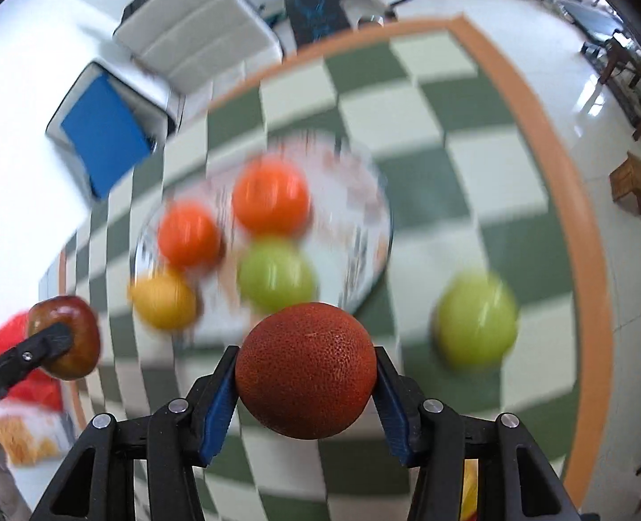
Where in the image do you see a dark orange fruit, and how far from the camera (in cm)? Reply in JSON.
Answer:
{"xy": [306, 371], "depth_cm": 8.4}

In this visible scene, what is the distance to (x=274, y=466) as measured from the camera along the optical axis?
0.202 metres

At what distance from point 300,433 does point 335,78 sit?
298 millimetres

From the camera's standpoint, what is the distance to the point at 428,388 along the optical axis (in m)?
0.176

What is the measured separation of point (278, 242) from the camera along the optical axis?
18.2 centimetres

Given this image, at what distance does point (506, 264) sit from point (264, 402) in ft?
0.613

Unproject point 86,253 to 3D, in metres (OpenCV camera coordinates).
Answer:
(-0.426, -0.023, 0.366)

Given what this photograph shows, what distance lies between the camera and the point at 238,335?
0.215 m

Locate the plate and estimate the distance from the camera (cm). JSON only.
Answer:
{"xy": [364, 212], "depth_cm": 20.2}

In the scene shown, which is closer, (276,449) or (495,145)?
(495,145)

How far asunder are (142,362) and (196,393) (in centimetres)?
28.1

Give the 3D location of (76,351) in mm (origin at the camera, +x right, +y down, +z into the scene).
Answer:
(-145, 51, 108)

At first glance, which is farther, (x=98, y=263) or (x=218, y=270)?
(x=98, y=263)

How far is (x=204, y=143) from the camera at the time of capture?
0.938 feet

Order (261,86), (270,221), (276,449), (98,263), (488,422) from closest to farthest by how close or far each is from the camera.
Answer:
(488,422)
(270,221)
(276,449)
(261,86)
(98,263)

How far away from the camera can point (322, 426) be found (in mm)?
82

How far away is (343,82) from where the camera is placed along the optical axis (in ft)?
0.778

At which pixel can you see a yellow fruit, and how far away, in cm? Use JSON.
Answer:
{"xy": [163, 298], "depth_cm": 18.7}

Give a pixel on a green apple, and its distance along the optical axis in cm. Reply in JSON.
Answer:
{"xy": [276, 274], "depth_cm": 16.4}

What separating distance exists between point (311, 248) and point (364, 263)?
45 millimetres

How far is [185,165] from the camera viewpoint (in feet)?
0.953
